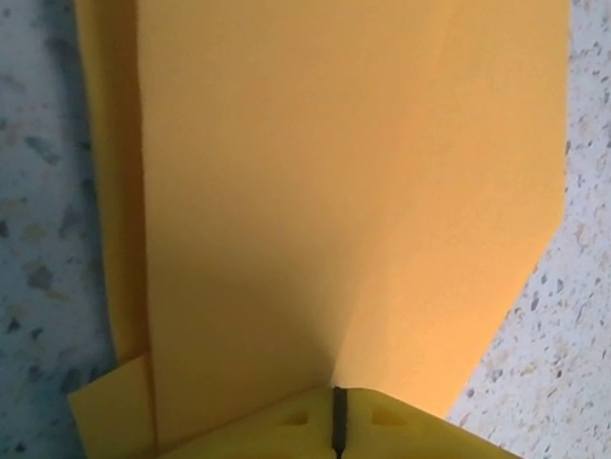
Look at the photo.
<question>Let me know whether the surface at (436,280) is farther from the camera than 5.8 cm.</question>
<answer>yes</answer>
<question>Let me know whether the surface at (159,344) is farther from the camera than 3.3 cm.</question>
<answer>yes</answer>
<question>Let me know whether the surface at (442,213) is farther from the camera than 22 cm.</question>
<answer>no</answer>
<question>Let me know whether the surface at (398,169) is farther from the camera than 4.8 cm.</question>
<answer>yes</answer>
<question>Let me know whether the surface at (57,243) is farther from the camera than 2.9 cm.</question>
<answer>yes</answer>
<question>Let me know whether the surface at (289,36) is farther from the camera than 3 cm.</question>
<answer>yes</answer>
